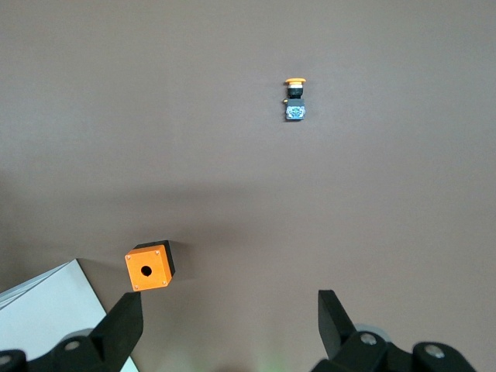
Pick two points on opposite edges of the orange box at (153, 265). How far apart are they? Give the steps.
True size ≈ 8.9 cm
Opposite edges: (128, 271), (172, 261)
Apparent size = √((172 − 128)² + (271 − 261)²) = 45 px
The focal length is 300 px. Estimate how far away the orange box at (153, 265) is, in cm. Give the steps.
Depth = focal length × true size / apparent size = 300 × 8.9 / 45 = 59.3 cm
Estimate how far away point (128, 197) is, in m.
0.64
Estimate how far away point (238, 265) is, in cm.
65.7
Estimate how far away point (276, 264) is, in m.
0.66
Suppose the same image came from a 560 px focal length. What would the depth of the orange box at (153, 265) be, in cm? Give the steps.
Depth = focal length × true size / apparent size = 560 × 8.9 / 45 = 110.8 cm
